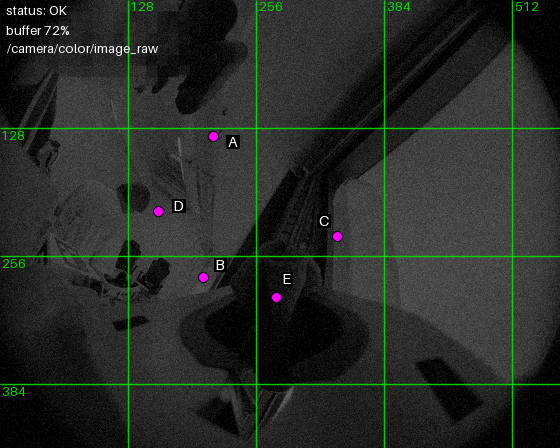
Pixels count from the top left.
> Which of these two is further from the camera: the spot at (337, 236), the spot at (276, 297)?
spot at (337, 236)
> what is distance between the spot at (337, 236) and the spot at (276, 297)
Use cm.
15.5
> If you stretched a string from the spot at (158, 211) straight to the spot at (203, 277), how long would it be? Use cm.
261.1
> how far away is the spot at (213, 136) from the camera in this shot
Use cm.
63.8
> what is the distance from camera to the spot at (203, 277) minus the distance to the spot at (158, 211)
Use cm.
-79.1
